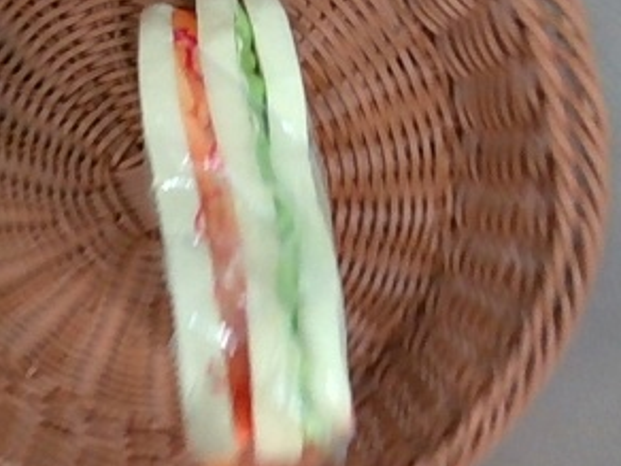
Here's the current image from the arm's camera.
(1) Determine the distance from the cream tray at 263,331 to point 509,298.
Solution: This image doesn't seem to have a cream tray in it.
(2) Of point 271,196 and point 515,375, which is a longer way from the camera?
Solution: point 515,375
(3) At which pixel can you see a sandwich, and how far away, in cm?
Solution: 241,237, 23.4 centimeters
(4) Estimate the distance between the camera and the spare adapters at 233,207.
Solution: The camera can't see the spare adapters from here.
